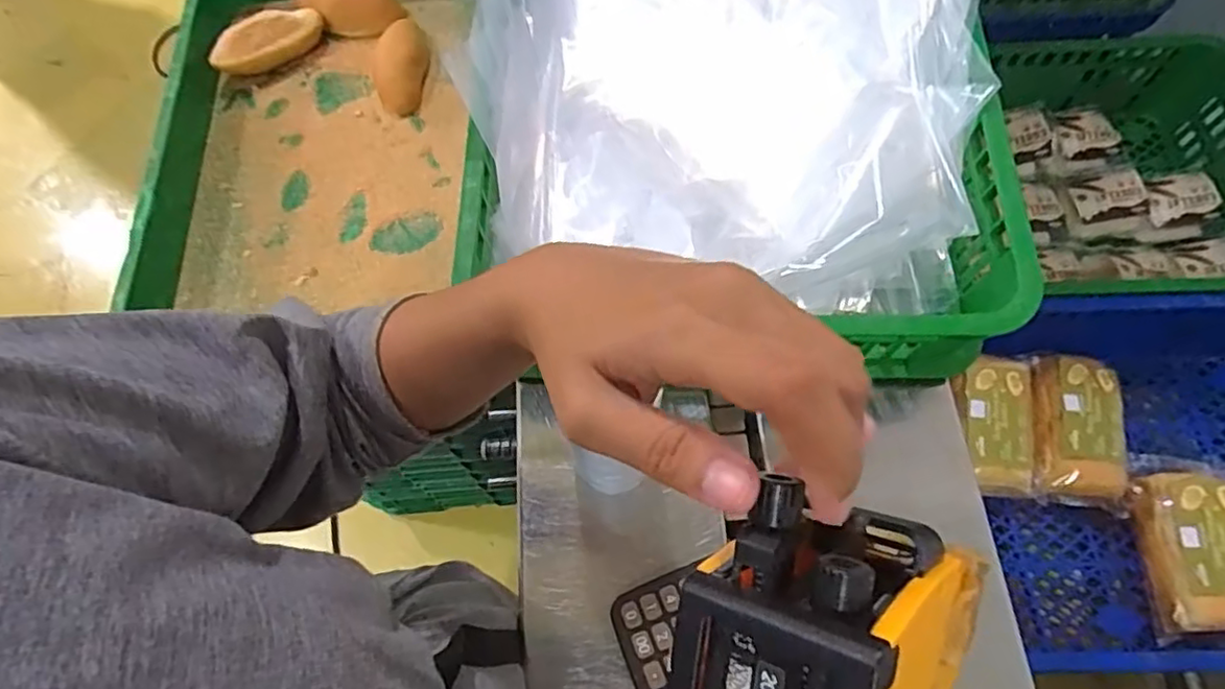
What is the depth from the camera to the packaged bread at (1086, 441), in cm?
82.6
